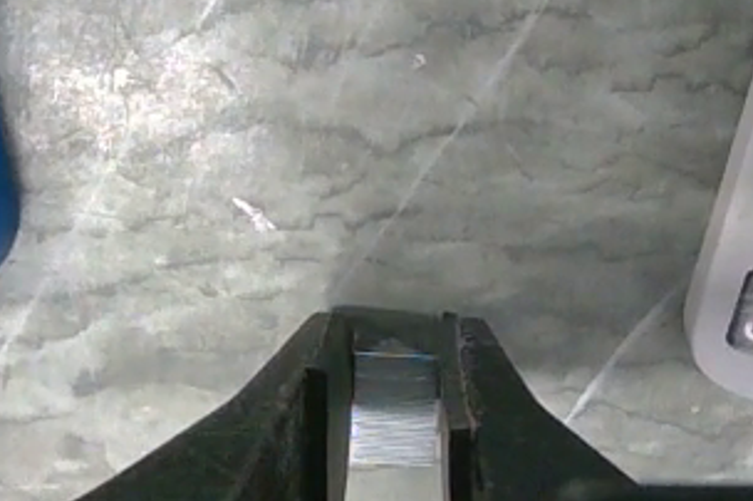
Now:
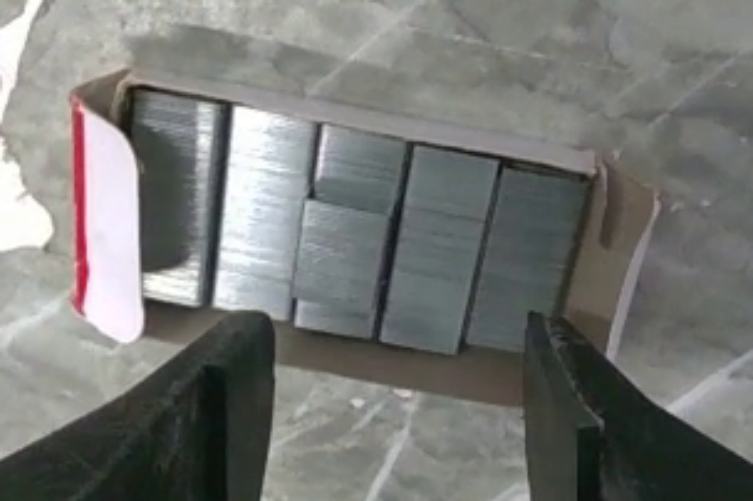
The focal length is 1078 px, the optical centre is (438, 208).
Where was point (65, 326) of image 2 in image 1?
out of view
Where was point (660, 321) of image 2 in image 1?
out of view
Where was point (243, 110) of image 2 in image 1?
out of view
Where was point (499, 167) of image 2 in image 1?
out of view
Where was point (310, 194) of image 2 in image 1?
out of view
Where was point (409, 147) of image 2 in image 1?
out of view
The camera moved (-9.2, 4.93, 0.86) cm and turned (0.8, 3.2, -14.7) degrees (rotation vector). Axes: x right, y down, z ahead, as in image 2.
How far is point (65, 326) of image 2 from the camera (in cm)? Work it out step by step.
In image 1: out of view, so can't triangulate
Estimated depth ≈ 17.9 cm
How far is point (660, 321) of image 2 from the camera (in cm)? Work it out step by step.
In image 1: out of view, so can't triangulate
Estimated depth ≈ 17.2 cm
